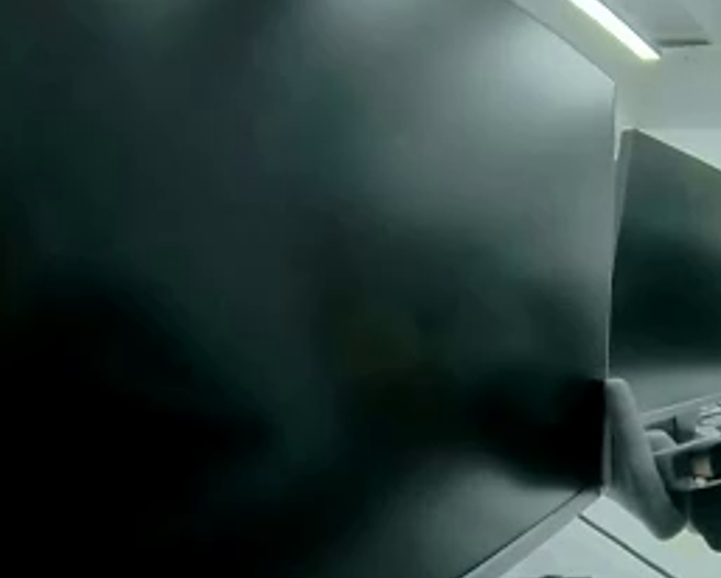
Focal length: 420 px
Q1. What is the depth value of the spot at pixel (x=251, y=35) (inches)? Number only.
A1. 5.6

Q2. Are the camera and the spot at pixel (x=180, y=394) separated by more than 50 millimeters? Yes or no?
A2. Yes

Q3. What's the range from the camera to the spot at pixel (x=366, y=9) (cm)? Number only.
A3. 16.4

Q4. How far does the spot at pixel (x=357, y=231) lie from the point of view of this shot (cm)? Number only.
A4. 16.6

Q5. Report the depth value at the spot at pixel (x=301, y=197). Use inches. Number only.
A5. 6.1

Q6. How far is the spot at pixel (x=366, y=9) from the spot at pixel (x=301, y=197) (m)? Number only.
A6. 0.079

